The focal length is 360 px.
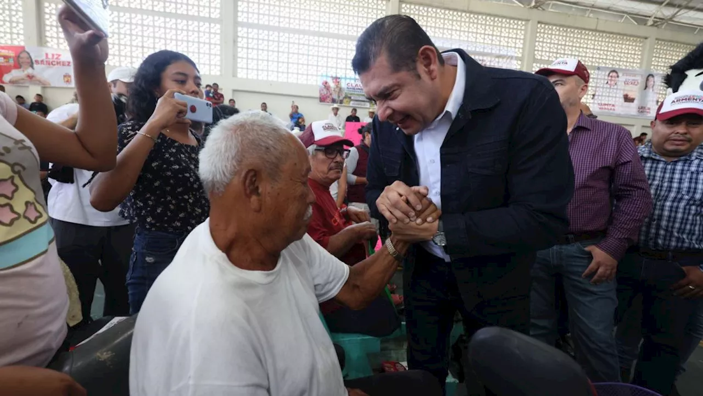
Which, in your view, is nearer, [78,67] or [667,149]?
[78,67]

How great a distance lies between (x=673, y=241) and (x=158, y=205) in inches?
114

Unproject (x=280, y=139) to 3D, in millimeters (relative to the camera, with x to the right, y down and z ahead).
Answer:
(-200, -163, 1021)

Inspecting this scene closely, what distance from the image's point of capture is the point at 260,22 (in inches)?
441

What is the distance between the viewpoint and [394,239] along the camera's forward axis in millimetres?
1497

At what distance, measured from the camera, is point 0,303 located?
0.80 m

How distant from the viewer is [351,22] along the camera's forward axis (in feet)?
39.2

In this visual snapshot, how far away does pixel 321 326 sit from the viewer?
1.15 meters

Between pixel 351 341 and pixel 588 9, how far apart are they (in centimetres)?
1632

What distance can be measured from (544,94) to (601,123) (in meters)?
1.20

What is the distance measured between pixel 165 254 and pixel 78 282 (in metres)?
1.38

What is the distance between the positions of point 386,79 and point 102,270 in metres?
2.67

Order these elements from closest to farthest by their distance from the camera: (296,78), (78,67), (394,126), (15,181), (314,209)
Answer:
(15,181)
(78,67)
(394,126)
(314,209)
(296,78)

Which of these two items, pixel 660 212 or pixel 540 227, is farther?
pixel 660 212

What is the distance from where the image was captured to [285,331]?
3.35 feet

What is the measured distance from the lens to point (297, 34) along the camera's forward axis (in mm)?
11492

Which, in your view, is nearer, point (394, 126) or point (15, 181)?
point (15, 181)

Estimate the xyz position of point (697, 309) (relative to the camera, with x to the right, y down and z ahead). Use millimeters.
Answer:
(2099, 675, 2203)

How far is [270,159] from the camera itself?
99cm

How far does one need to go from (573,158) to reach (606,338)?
1.08 meters

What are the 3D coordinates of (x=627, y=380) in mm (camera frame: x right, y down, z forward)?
(1963, 1299, 2582)

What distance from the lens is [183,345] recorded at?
85 cm

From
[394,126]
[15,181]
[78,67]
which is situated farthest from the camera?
[394,126]
